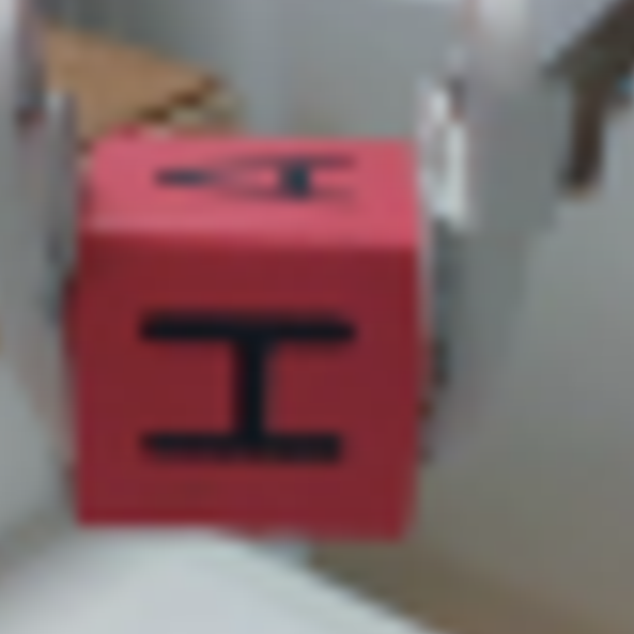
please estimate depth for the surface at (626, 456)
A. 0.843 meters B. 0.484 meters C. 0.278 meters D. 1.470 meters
B. 0.484 meters
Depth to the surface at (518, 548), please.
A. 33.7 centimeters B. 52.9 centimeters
B. 52.9 centimeters
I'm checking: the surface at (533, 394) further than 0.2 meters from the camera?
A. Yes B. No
A. Yes
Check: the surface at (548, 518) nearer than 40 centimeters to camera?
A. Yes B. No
B. No
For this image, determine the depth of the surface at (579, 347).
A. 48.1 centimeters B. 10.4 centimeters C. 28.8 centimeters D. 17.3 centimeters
A. 48.1 centimeters
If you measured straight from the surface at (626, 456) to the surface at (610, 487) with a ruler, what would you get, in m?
0.013 meters.
